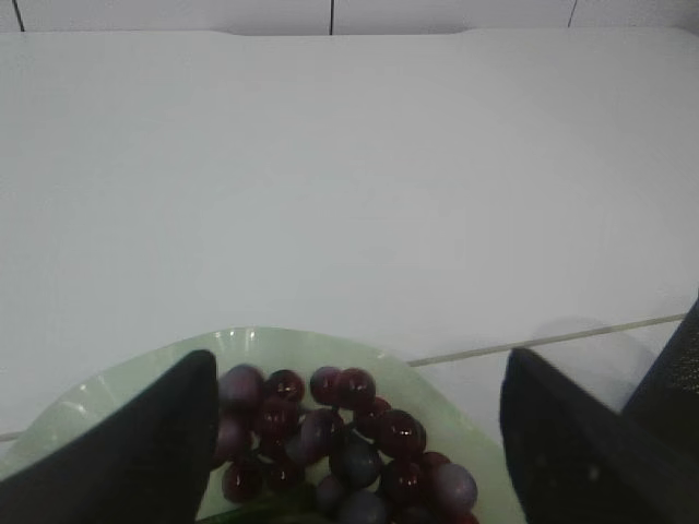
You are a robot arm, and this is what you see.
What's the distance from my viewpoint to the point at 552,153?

53.8 centimeters

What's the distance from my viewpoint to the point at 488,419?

30.0 centimeters

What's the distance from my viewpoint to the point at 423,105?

59.9 centimeters

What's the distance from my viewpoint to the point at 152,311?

33.9 centimeters

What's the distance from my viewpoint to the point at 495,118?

58.7 centimeters

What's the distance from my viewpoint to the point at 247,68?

64.0 centimeters

